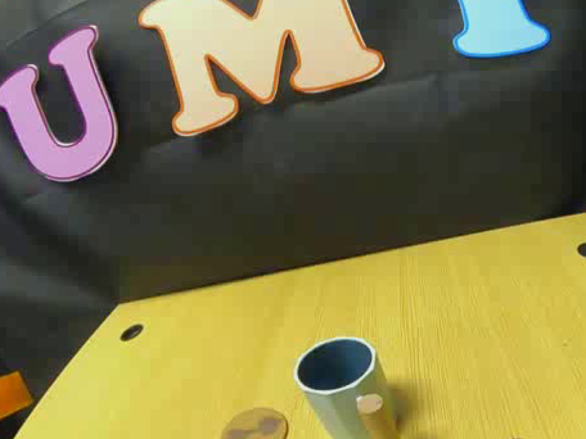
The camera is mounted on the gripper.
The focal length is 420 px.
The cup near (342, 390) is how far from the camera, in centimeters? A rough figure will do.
28 centimeters
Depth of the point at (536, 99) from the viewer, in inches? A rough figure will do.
23 inches
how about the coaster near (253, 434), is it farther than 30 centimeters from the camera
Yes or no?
yes
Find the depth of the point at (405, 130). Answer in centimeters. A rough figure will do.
67 centimeters
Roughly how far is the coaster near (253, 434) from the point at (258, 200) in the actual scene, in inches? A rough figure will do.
19 inches
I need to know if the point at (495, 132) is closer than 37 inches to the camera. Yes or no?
yes
